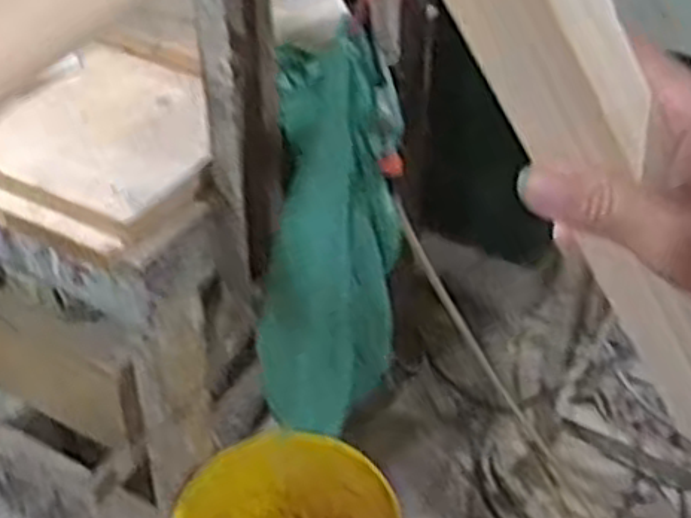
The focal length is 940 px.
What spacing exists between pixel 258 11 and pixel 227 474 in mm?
798

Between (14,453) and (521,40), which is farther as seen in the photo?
(14,453)

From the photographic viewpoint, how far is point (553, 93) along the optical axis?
37.8 cm

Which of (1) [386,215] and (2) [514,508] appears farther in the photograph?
(2) [514,508]

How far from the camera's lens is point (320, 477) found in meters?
1.581

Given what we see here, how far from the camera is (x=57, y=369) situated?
169.0 centimetres

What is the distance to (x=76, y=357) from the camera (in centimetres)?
159.1

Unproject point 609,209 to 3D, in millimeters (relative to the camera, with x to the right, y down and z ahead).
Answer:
(106, -20, 378)

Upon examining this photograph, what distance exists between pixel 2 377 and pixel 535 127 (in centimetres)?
161.5

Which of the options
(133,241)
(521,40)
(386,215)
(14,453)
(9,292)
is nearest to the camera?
(521,40)

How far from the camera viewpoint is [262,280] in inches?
52.47

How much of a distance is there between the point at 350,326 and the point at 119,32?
0.553 m

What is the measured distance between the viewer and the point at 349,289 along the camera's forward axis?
4.588 ft

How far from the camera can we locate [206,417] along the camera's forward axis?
1397 millimetres

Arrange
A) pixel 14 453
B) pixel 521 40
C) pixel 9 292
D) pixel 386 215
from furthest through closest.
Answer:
pixel 14 453, pixel 9 292, pixel 386 215, pixel 521 40

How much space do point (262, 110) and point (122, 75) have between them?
0.251m

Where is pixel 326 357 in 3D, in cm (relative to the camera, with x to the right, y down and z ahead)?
(-2.8, 15.0, 147.2)

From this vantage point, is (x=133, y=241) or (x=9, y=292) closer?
(x=133, y=241)

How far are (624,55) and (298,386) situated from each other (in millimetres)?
1162

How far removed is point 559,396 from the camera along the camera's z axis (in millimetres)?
1751

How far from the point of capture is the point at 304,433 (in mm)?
1530

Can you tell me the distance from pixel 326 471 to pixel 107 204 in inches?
26.06

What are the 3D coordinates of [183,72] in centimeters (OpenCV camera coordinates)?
(-22.8, -26.5, 131.8)
